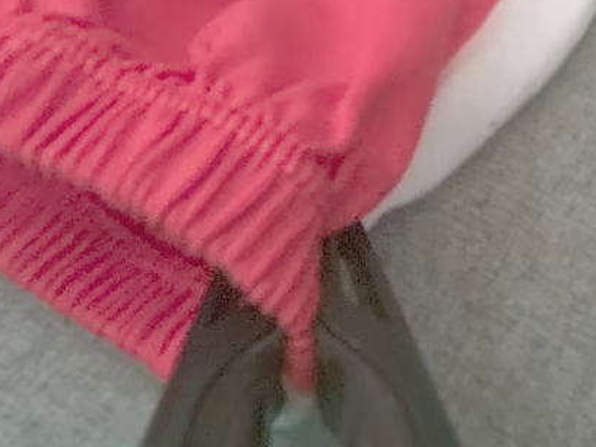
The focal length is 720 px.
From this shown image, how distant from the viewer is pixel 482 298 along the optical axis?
111 mm

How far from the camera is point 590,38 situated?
0.143 m

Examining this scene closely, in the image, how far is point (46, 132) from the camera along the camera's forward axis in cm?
8.8

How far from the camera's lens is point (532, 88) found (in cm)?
13.3

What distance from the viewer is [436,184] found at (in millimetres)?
124

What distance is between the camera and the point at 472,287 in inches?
4.42
